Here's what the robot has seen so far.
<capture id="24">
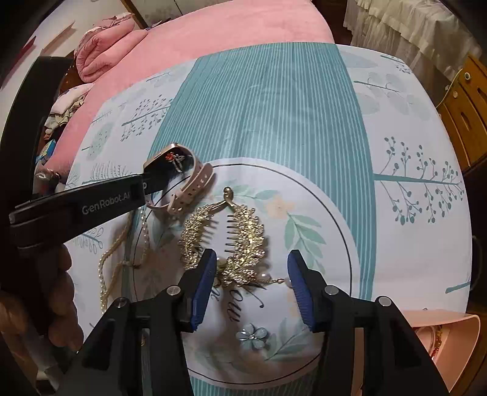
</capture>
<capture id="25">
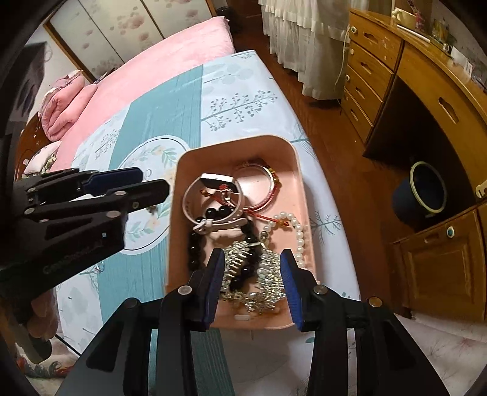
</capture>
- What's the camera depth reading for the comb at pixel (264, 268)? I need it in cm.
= 17.2
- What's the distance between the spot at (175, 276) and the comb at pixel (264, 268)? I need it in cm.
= 8.7
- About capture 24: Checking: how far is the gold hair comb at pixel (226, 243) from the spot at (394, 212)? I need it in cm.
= 13.8
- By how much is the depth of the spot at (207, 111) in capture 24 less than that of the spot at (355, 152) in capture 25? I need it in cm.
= 71.3
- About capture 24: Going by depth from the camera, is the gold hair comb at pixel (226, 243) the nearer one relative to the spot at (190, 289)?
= nope
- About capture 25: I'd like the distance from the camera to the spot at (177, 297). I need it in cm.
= 6.8
